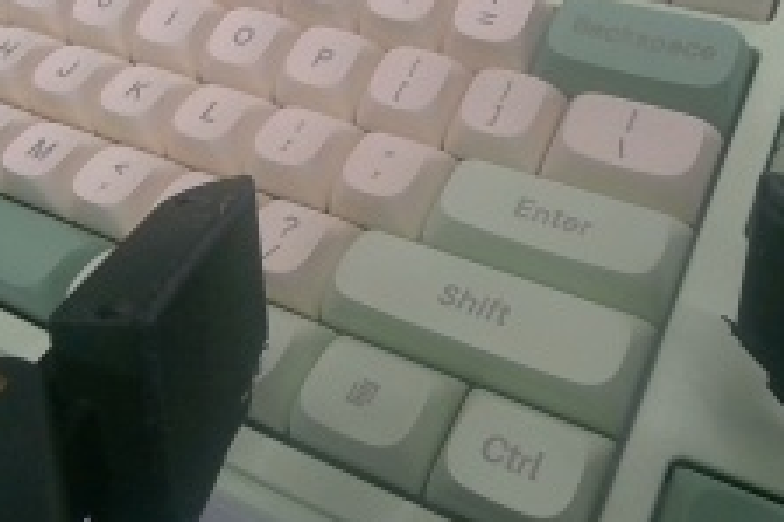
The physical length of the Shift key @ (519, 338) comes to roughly 1.9 inches.
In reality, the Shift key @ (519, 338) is 0.7 inches wide.
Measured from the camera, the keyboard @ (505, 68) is 5.6 inches away.
